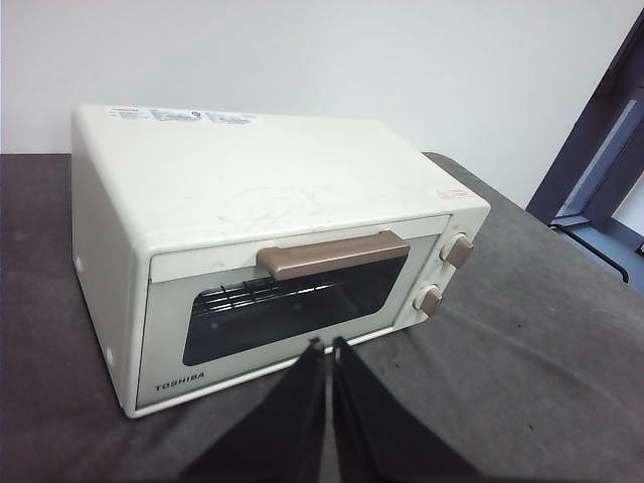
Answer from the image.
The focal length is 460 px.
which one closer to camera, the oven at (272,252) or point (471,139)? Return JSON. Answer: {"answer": "oven at (272,252)"}
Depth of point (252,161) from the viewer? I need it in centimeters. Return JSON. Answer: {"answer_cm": 40.2}
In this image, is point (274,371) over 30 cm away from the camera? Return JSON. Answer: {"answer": true}
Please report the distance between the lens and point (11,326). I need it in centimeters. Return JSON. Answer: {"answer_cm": 43.5}
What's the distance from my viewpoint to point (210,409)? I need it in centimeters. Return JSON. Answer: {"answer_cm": 42.6}
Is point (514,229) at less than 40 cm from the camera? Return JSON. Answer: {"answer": false}
